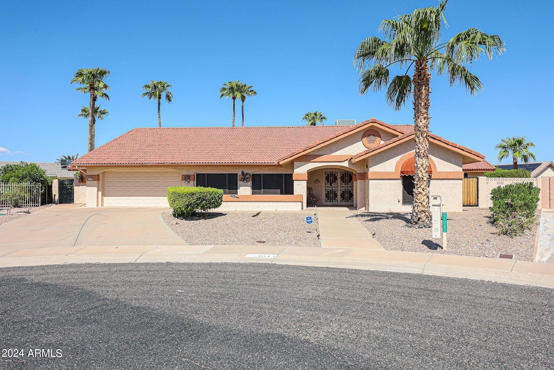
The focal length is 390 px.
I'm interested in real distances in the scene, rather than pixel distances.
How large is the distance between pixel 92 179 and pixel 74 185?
19.3 ft

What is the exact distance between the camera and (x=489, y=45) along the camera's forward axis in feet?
45.7

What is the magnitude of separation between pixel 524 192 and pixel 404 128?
1232cm

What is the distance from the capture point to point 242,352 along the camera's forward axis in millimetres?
4605

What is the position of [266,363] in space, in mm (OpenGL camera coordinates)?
(-112, -1988, -4344)

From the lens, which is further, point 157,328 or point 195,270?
point 195,270

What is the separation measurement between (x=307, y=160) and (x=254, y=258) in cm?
1256

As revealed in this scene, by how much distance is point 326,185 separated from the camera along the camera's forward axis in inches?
1017

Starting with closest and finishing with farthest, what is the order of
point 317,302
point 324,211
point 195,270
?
point 317,302, point 195,270, point 324,211

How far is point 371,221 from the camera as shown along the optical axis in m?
16.8

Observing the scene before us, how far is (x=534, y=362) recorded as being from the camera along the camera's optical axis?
4.38 m

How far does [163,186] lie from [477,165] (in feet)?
65.5

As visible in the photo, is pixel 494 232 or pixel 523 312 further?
pixel 494 232

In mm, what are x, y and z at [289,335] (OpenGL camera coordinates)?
(160, -1978, -5113)

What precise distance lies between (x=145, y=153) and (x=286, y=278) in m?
19.4

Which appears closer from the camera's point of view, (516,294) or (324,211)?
(516,294)

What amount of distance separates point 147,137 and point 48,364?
25.0 m

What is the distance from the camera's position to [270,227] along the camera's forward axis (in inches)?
621

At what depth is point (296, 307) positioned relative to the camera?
20.5ft

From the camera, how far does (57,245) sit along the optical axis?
1302cm

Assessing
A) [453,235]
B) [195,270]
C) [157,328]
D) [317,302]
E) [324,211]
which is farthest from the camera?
[324,211]

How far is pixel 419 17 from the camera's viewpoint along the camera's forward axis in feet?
45.9

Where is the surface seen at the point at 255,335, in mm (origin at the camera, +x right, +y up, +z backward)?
(-288, -1976, -5109)
